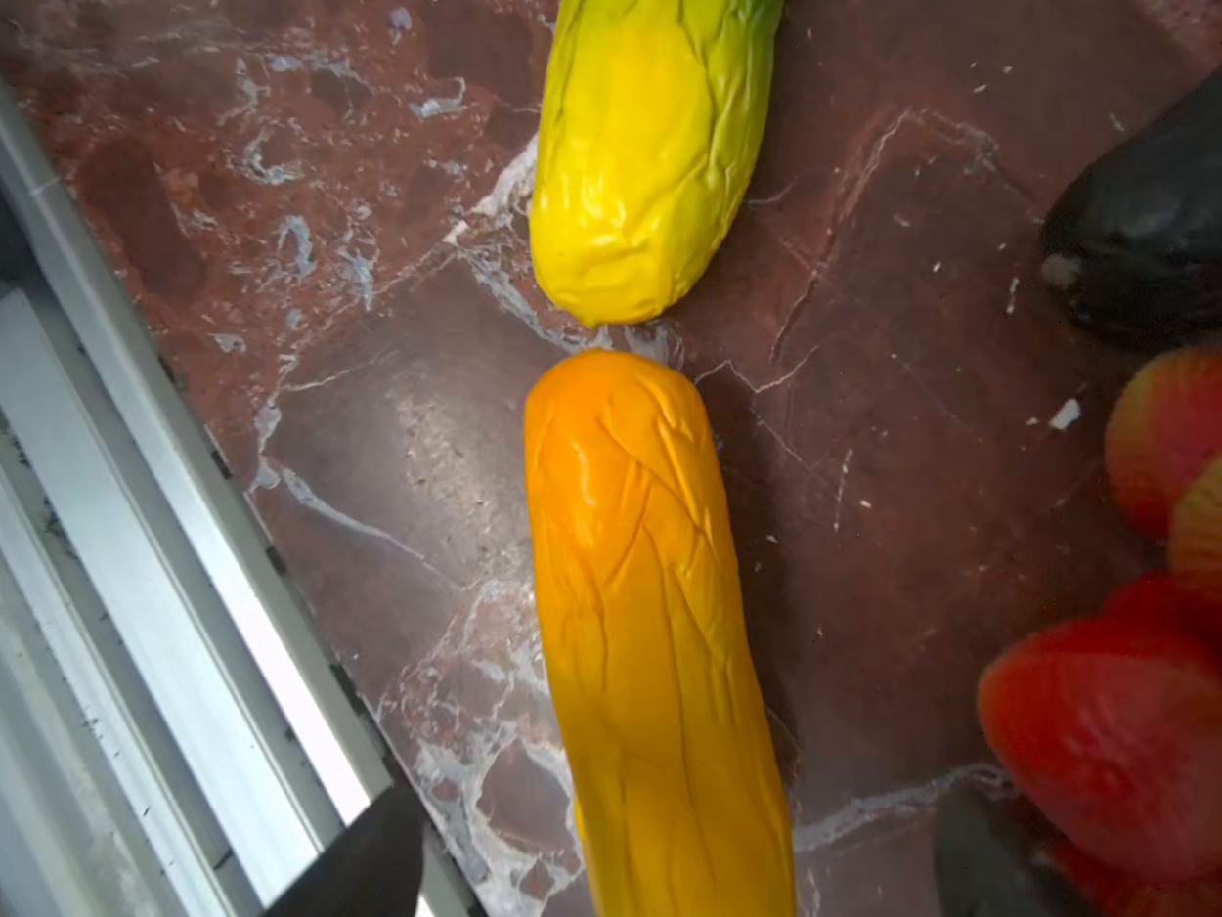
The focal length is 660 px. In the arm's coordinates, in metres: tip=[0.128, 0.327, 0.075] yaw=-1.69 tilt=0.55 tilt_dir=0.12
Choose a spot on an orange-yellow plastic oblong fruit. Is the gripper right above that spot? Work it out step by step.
Orange-yellow plastic oblong fruit: pixel (686, 833)
Where the gripper would land: (689, 736)
Offset right in the picture ≈ 0.000 m
Offset up in the picture ≈ -0.016 m
Picture right, in the arm's axes = (cos(yaw), sin(yaw)) = (cos(-1.69), sin(-1.69)) = (-0.119, -0.993)
Picture up, in the arm's axes = (-sin(yaw), cos(yaw)) = (0.993, -0.119)
Move = offset right × picture right + offset up × picture up = 0.000 × (-0.119, -0.993) + (-0.016) × (0.993, -0.119) = (-0.016, 0.002) m
Target = tip + move = (0.128, 0.327) + (-0.016, 0.002) = (0.112, 0.329) m
Length of the move = √((-0.016)² + 0.002²) = 0.016 m
Lined up (within 0.02 m)? 0.016 < 0.02, so yes
